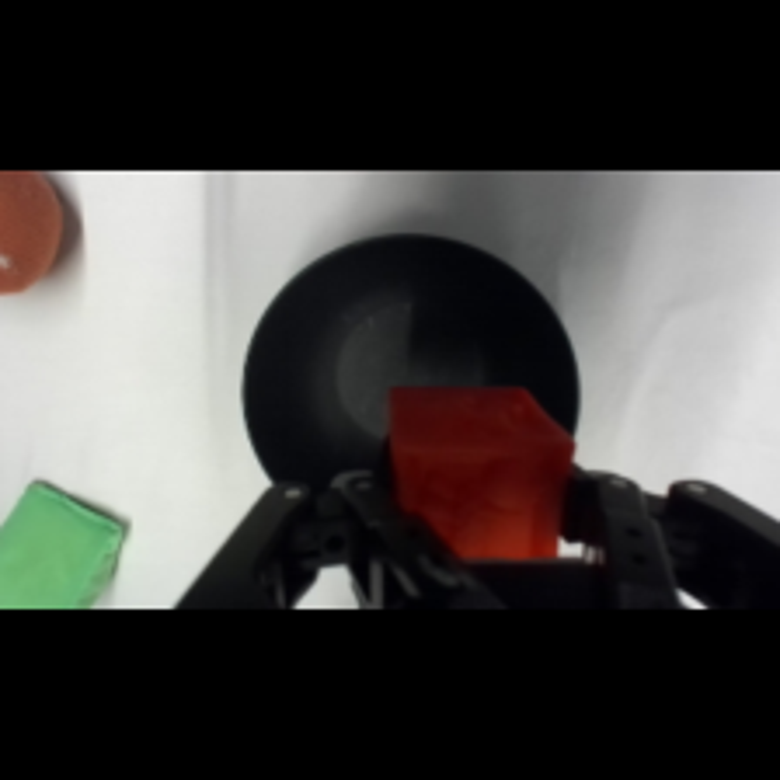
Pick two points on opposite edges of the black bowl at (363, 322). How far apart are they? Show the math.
True size: about 16.0 cm
Edge pixels: (246, 386), (555, 316)
Size in the image = sqrt((555 - 246)^2 + (386 - 316)^2) = 317 px
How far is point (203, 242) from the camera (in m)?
0.258
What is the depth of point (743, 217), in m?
0.233
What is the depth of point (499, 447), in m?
0.121
